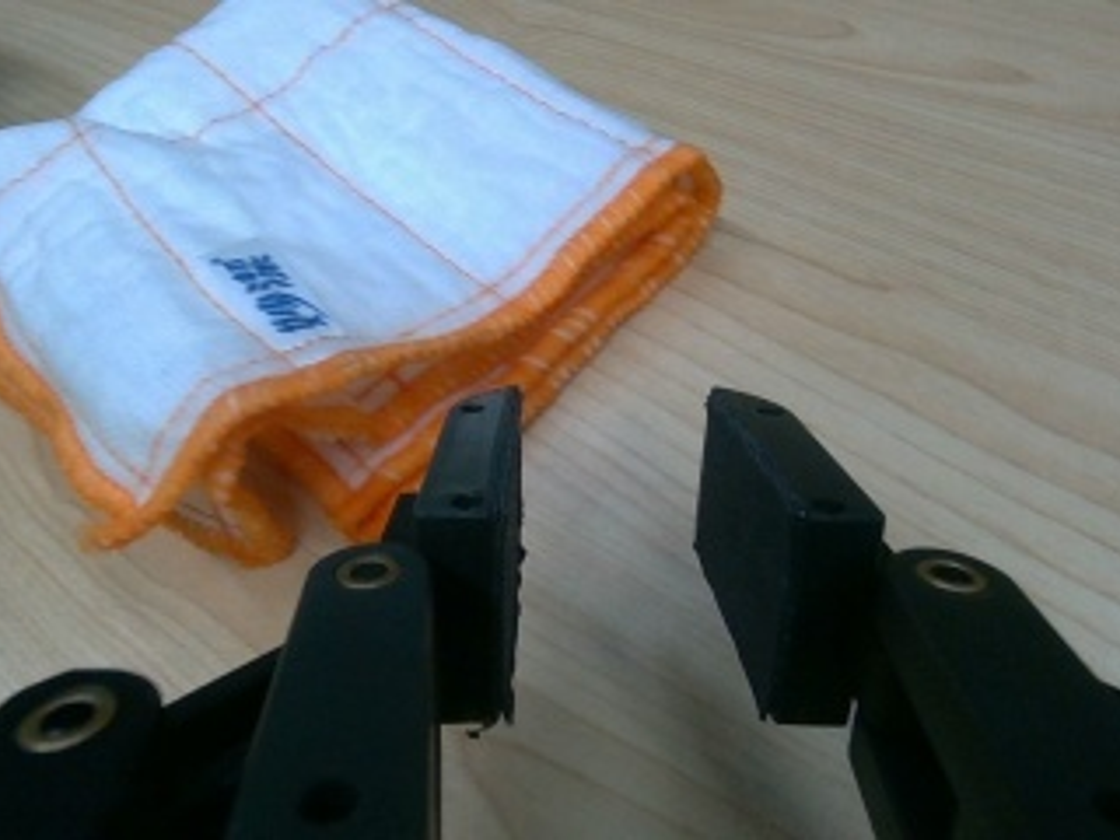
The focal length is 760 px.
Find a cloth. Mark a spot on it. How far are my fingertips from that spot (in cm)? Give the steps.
Where the fingertips would meet: at (597, 478), depth ~ 11.2 cm
Cloth: at (341, 229), depth ~ 15.6 cm
Forward = object depth - fingertip depth = 15.6 - 11.2 = 4.4 cm
Right of the fingertips ~ -4.9 cm
Down from the fingertips ~ -4.8 cm
Distance = sqrt(forward**2 + right**2 + down**2) = sqrt(4.4**2 + (-4.9)**2 + (-4.8)**2) = 8.1 cm
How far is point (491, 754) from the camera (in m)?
0.122
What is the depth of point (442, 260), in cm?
15.3
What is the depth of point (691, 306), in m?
0.171
